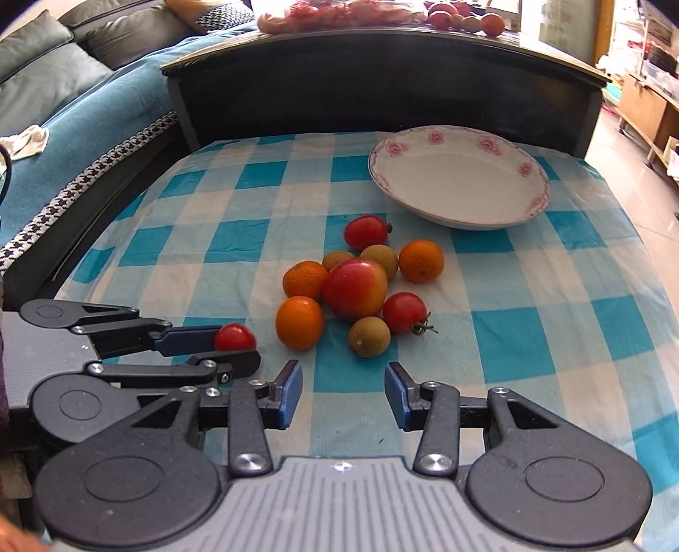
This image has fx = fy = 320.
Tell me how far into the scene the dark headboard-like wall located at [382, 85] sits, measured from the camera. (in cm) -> Roughly 32.1 cm.
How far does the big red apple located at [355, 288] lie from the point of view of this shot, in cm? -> About 19.2 cm from the camera.
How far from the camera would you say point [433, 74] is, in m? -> Roughly 0.295 m from the viewpoint.
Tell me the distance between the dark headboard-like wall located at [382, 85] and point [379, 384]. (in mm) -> I get 337 mm.
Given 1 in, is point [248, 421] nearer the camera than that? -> No.
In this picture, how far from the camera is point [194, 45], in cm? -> Point [194, 45] sits about 45.8 cm away.
